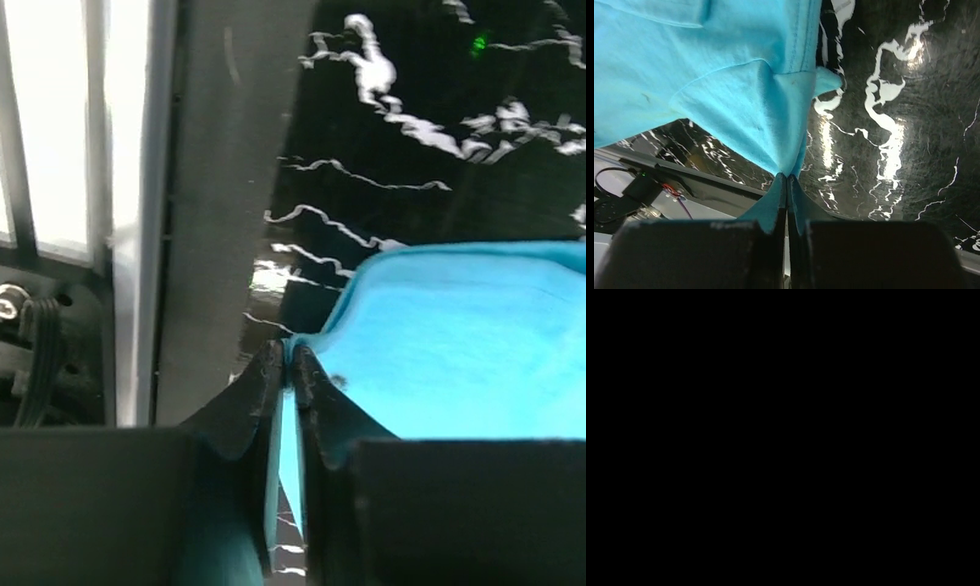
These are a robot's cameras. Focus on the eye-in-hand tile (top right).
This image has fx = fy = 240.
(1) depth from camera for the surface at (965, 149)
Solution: 164 mm
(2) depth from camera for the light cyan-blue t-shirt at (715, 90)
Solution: 210 mm
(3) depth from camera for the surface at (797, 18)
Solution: 137 mm
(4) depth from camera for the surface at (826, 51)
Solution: 152 mm
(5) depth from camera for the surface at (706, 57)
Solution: 189 mm
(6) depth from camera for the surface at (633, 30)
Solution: 204 mm
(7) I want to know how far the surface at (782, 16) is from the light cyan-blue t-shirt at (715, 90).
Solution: 96 mm
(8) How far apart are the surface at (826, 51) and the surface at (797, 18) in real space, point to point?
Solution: 28 mm
